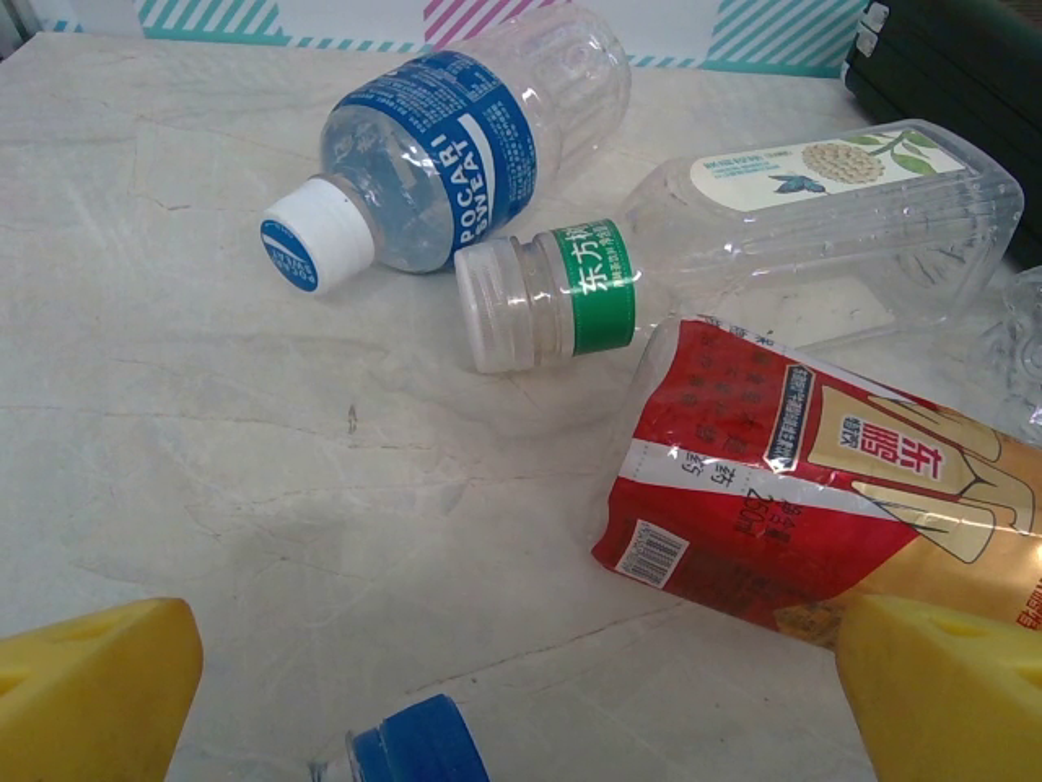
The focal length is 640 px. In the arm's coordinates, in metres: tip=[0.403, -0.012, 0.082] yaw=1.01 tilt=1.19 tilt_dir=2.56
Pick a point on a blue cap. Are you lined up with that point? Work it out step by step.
Blue cap: pixel (407, 753)
Going straight down, the gripper lands at: (497, 747)
Gap right in the picture ≈ -0.016 m
Gap up in the picture ≈ -0.010 m
Picture right, in the arm's axes = (cos(yaw), sin(yaw)) = (cos(1.01), sin(1.01)) = (0.532, 0.847)
Picture up, in the arm's axes = (-sin(yaw), cos(yaw)) = (-0.847, 0.532)
Move = gap right × picture right + gap up × picture up = -0.016 × (0.532, 0.847) + (-0.010) × (-0.847, 0.532) = (0.000, -0.019) m
Target = tip + move = (0.403, -0.012) + (0.000, -0.019) = (0.403, -0.031) m
Distance to move = √(0.000² + (-0.019)²) = 0.019 m
Lined up (within 0.02 m)? 0.019 < 0.02, so yes
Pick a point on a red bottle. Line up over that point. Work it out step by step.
Red bottle: pixel (782, 489)
Going straight down, the gripper lands at: (497, 747)
Gap right in the picture ≈ 0.051 m
Gap up in the picture ≈ 0.031 m
Picture right, in the arm's axes = (cos(yaw), sin(yaw)) = (cos(1.01), sin(1.01)) = (0.532, 0.847)
Picture up, in the arm's axes = (-sin(yaw), cos(yaw)) = (-0.847, 0.532)
Move = gap right × picture right + gap up × picture up = 0.051 × (0.532, 0.847) + 0.031 × (-0.847, 0.532) = (0.001, 0.060) m
Target = tip + move = (0.403, -0.012) + (0.001, 0.060) = (0.404, 0.048) m
Distance to move = √(0.001² + 0.060²) = 0.060 m
Already lined up (within 0.02 m)? 0.060 ≥ 0.02, so no
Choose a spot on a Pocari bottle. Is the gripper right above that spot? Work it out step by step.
Pocari bottle: pixel (448, 131)
Going straight down, the gripper lands at: (497, 747)
Gap right in the picture ≈ -0.020 m
Gap up in the picture ≈ 0.155 m
Picture right, in the arm's axes = (cos(yaw), sin(yaw)) = (cos(1.01), sin(1.01)) = (0.532, 0.847)
Picture up, in the arm's axes = (-sin(yaw), cos(yaw)) = (-0.847, 0.532)
Move = gap right × picture right + gap up × picture up = -0.020 × (0.532, 0.847) + 0.155 × (-0.847, 0.532) = (-0.142, 0.066) m
Target = tip + move = (0.403, -0.012) + (-0.142, 0.066) = (0.261, 0.054) m
Distance to move = √((-0.142)² + 0.066²) = 0.157 m
Lined up (within 0.02 m)? 0.157 ≥ 0.02, so no
